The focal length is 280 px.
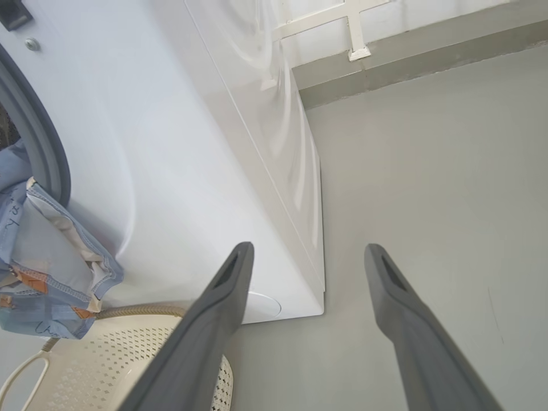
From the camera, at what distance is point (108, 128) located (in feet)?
0.712

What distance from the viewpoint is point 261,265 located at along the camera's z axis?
322 millimetres

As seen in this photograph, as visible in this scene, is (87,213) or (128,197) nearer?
(128,197)

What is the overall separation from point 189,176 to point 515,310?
0.420 metres

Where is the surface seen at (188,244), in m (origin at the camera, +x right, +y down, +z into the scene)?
(-0.089, 0.042, 0.304)

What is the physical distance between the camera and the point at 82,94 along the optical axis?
209mm

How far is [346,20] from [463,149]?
0.516m

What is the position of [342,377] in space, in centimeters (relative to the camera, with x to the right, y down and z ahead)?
(9.0, 22.7, 36.0)

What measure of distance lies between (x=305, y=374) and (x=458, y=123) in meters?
0.609

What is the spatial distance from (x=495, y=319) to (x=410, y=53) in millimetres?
730

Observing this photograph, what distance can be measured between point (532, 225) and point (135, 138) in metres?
0.531

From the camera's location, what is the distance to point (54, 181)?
0.275m

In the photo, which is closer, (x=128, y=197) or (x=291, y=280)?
(x=128, y=197)

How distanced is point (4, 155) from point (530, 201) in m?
0.699

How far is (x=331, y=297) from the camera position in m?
0.442

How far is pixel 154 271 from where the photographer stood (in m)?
0.346

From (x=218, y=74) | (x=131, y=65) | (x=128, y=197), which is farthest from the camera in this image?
(x=128, y=197)

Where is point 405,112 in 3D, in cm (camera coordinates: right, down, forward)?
(34.2, -24.3, 70.4)

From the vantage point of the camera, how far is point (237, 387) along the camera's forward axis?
0.406 metres

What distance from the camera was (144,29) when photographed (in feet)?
0.536

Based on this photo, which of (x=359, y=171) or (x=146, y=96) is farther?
(x=359, y=171)

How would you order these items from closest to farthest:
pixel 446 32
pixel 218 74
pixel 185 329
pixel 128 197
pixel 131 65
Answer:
pixel 185 329 < pixel 131 65 < pixel 218 74 < pixel 128 197 < pixel 446 32

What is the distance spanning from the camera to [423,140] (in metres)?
0.610
